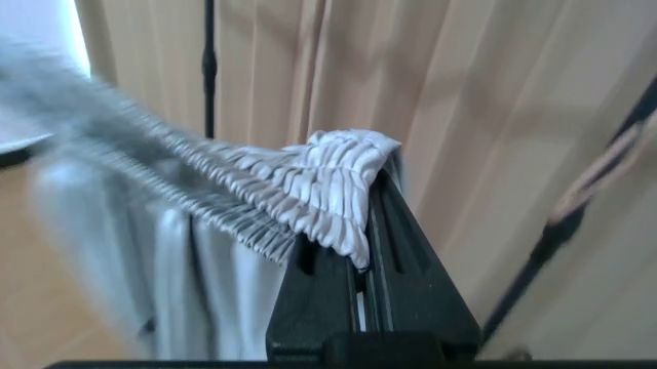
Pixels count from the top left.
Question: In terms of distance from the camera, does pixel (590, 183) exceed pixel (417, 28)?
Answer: Nope.

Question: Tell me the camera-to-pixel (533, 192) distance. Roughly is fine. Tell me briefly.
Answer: The z-distance from the camera to pixel (533, 192) is 720 mm.

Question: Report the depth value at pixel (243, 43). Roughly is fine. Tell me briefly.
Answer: The z-distance from the camera to pixel (243, 43) is 947 mm.

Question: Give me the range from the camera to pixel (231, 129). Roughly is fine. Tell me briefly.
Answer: Pixel (231, 129) lies at roughly 1092 mm from the camera.

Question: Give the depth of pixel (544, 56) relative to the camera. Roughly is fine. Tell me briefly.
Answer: From the lens, pixel (544, 56) is about 610 mm away.

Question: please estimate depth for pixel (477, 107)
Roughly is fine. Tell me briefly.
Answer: Relative to the camera, pixel (477, 107) sits at a depth of 714 mm.

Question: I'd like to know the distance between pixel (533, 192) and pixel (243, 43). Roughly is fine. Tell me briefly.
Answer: The vector from pixel (533, 192) to pixel (243, 43) has a length of 832 mm.

